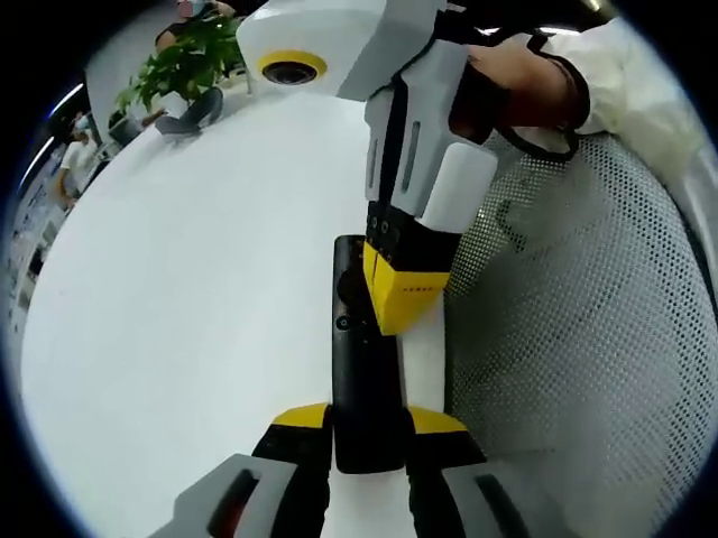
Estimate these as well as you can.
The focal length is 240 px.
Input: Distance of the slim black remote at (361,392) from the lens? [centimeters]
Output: 10.6
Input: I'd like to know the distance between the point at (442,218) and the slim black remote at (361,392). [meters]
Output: 0.085
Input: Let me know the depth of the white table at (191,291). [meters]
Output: 0.153
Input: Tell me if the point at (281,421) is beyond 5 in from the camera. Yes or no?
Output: no
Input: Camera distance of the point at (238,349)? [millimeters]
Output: 137
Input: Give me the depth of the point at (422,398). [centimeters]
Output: 12.8
